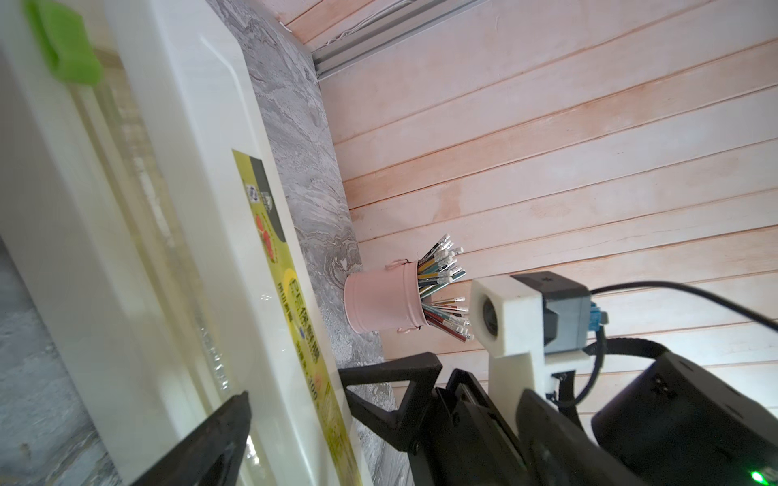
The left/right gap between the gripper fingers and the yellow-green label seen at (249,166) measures 6 cm left.
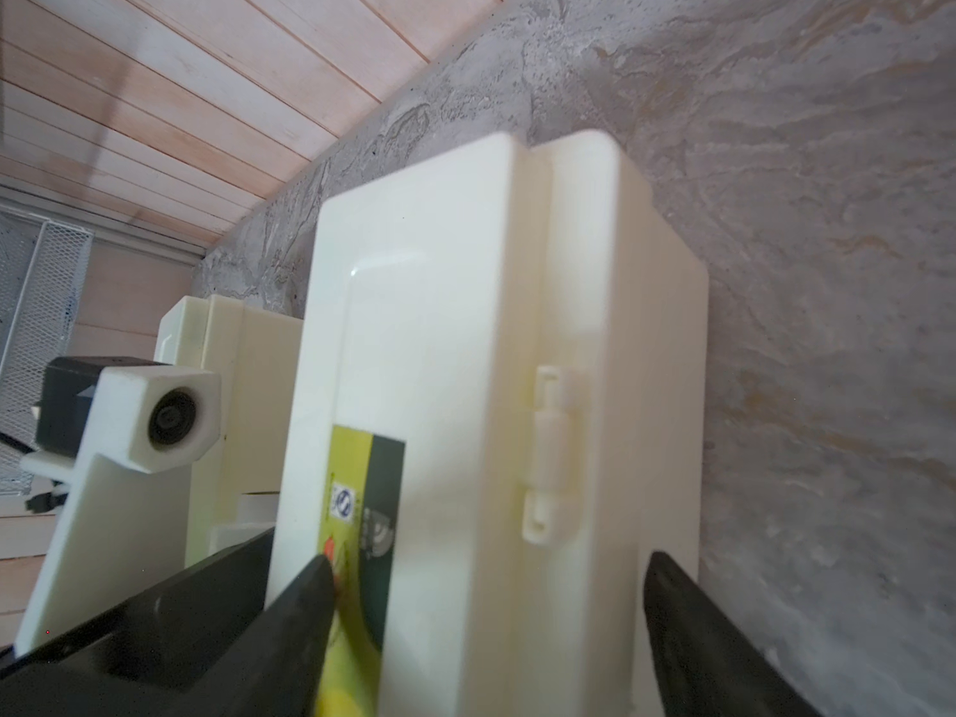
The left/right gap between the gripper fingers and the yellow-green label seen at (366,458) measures 3 cm left.
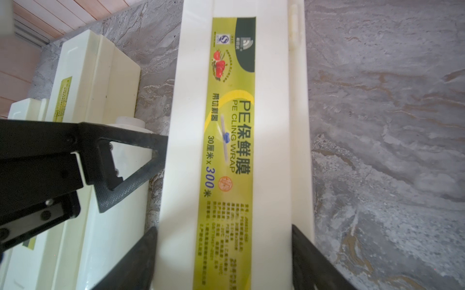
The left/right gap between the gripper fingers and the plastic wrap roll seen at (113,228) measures 13 cm left.
